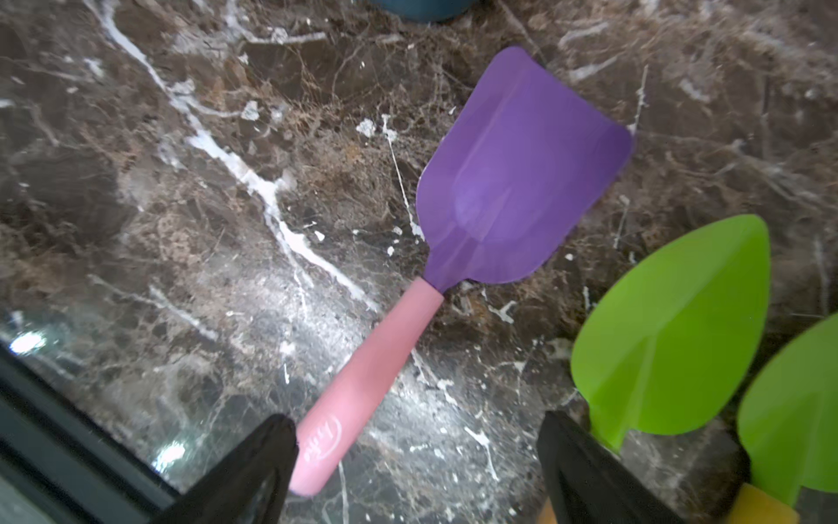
Query: In a horizontally flipped copy of this photo, which side would the purple shovel near (530, 155) be on compared with the pink handle near (330, 428), left or right?
Result: left
Query: To keep a tool well away from the purple shovel near (530, 155), on which side of the pink handle near (330, 428) should it wait, left or right in the image?
Result: left
